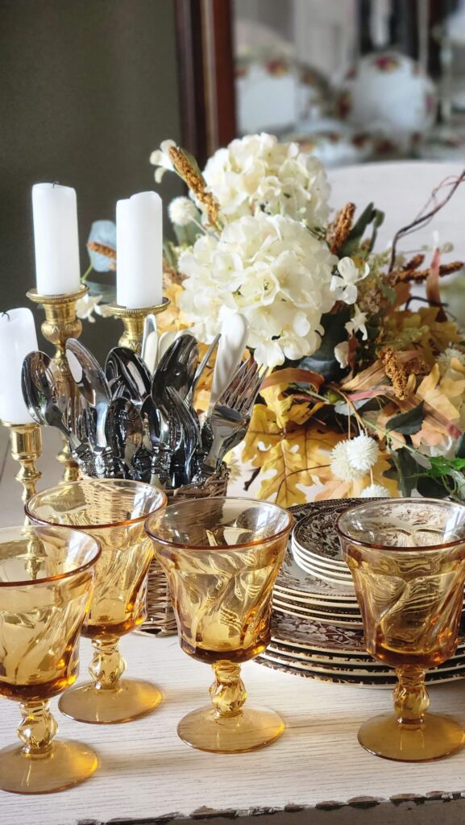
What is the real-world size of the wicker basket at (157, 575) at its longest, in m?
Best guess, 0.129 m.

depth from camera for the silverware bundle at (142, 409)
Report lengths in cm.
108.1 cm, roughly.

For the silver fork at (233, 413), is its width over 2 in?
no

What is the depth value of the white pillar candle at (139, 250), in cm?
120.9 cm or so.

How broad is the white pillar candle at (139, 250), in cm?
My estimate is 3.5 cm.

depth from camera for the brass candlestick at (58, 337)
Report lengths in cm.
Depth: 121.8 cm.

